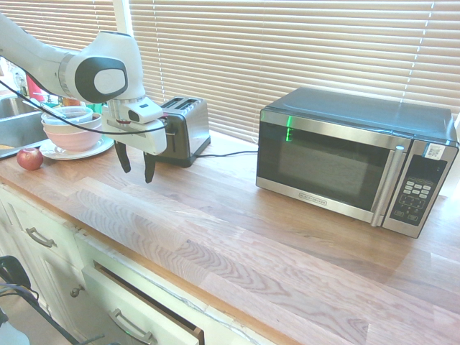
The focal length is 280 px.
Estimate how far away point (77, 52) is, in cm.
53.0
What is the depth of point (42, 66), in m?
0.54
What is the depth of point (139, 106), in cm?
62.9
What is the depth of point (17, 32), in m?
0.49
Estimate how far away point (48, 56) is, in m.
0.54
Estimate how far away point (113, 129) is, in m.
0.70
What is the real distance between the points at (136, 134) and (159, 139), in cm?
6.1
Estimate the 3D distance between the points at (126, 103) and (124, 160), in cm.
18.9
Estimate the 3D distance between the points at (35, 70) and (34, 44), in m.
0.05
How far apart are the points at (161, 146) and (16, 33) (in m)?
0.32
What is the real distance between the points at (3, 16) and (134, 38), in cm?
21.2
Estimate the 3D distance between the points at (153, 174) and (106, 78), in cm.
27.1
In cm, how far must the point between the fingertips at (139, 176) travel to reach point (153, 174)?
5.6
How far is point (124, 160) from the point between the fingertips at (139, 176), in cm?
5.6
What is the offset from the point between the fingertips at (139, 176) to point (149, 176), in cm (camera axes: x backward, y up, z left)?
4.1, 0.1, -3.9
